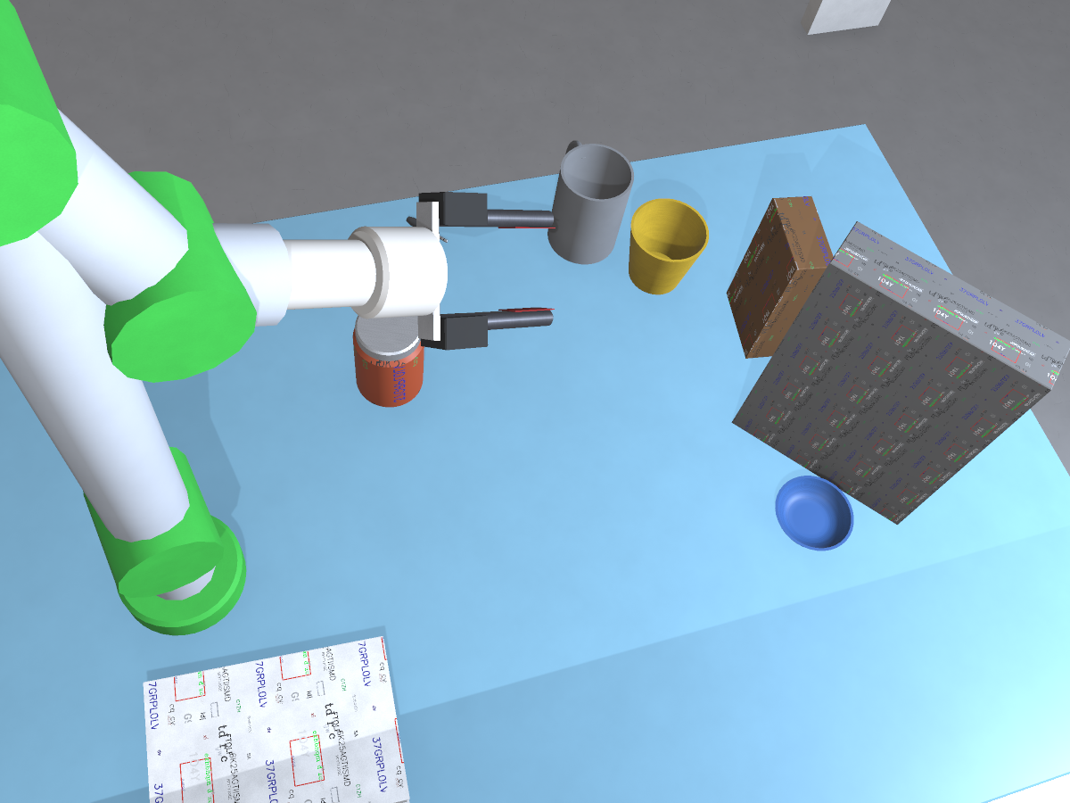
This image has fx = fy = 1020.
### Q: distance between the bowl at (814,513) and the spot at (1055,91) in cm?
178

### Q: distance between the cup at (666,240) and the box at (777,274) in cm?
18

### Q: distance between the spot at (711,36) and the spot at (191,750) in cm?
195

### Q: distance between the spot at (578,155) and the spot at (619,142) in cm?
103

### Q: distance between the spot at (1018,48) and the spot at (329,236) in cm?
196

